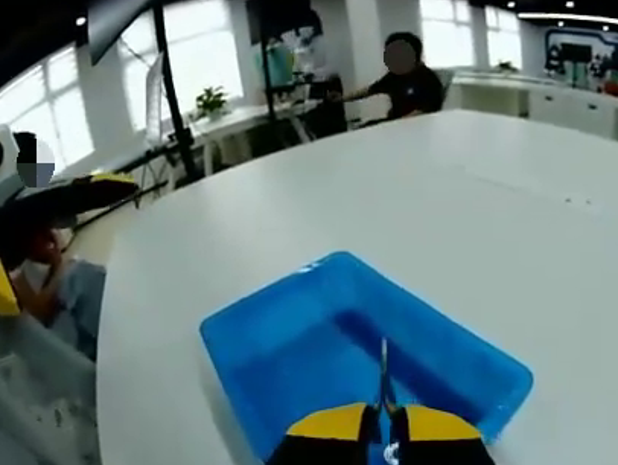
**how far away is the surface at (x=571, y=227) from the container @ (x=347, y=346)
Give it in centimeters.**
About 29.3 centimetres.

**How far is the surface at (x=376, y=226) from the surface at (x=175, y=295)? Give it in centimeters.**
About 24.9 centimetres.

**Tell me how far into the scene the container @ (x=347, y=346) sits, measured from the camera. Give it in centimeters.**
About 22.3 centimetres.

